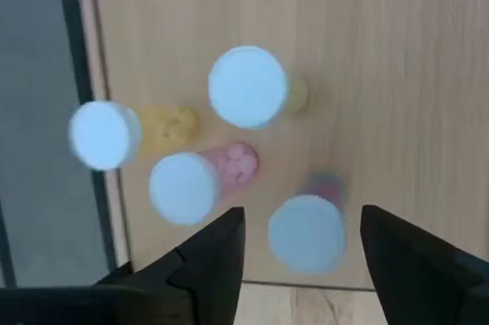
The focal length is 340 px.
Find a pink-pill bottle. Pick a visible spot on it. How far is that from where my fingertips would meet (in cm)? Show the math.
Where the fingertips would meet: at (302, 222), depth ~ 11.0 cm
Pink-pill bottle: at (196, 179), depth ~ 11.8 cm
Ahead = object depth - fingertip depth = 11.8 - 11.0 = 0.8 cm
Right of the fingertips ~ -3.7 cm
Down from the fingertips ~ -1.3 cm
Straight-line distance = sqrt(ahead**2 + right**2 + down**2) = sqrt(0.8**2 + (-3.7)**2 + (-1.3)**2) = 4.0 cm
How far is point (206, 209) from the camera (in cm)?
11.8
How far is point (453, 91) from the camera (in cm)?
14.9
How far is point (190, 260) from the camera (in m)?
0.07
